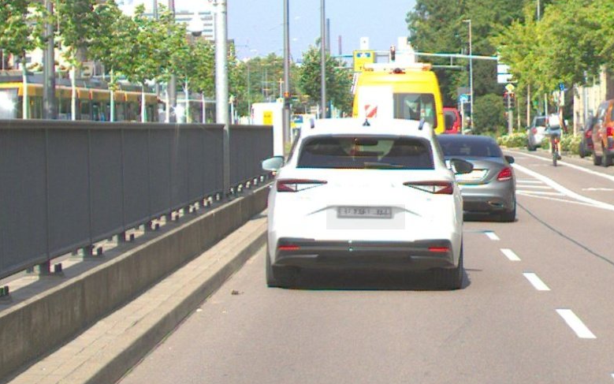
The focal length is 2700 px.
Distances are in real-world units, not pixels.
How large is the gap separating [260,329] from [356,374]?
3.45 meters

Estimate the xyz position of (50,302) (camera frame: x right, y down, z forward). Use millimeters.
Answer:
(-1441, 616, 15247)

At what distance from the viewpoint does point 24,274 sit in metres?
15.3

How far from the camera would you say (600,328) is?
19.9 meters

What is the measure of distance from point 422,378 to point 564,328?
4000 millimetres

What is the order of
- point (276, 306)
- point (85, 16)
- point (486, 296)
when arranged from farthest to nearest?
point (85, 16)
point (486, 296)
point (276, 306)

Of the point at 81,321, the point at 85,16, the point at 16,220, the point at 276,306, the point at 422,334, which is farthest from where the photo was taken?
the point at 85,16

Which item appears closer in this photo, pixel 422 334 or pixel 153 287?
pixel 422 334

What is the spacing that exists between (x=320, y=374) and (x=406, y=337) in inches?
108

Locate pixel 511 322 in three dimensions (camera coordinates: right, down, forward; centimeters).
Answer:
(157, 99, 2072)

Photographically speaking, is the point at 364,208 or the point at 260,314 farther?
the point at 364,208

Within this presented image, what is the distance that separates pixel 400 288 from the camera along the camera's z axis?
24.7m

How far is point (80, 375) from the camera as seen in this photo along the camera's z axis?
1451 centimetres

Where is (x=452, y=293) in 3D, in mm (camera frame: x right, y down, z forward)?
(1312, 907, 24267)

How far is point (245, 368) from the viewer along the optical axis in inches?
654

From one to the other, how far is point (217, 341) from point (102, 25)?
6103 cm

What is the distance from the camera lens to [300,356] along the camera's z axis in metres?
17.6

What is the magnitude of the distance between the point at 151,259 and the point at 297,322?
1.22 m

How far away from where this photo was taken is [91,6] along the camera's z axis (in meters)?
79.8

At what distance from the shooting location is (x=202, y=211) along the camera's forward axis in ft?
97.0

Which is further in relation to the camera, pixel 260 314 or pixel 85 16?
pixel 85 16

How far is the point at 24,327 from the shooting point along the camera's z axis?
46.4 ft

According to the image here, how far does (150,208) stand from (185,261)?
1.26 metres
